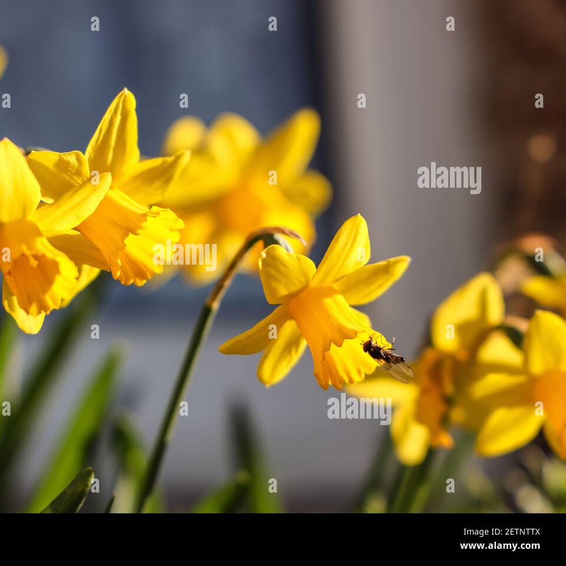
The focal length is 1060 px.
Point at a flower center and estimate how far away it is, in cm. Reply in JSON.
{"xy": [31, 266], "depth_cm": 29.4}
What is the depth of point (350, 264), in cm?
29.9
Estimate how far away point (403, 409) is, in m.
0.397
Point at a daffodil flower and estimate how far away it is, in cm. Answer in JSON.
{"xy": [15, 242], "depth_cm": 29.2}
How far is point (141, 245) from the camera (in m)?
0.326
